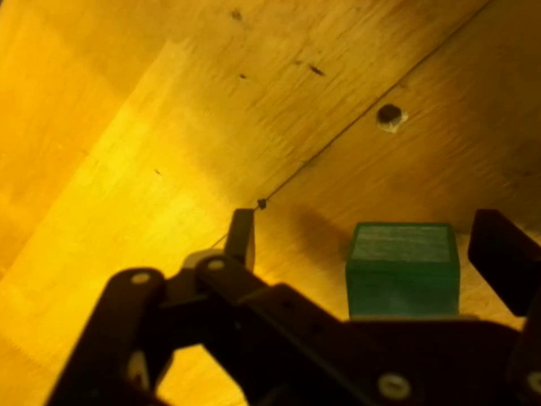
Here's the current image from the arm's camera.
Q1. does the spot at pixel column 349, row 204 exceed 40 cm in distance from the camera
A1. no

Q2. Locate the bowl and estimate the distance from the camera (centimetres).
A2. I can't see the bowl here.

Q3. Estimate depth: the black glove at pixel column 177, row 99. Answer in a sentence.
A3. I don't see any black glove in this image.

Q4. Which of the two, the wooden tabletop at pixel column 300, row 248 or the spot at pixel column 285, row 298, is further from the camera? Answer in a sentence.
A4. The wooden tabletop at pixel column 300, row 248 is the more distant one.

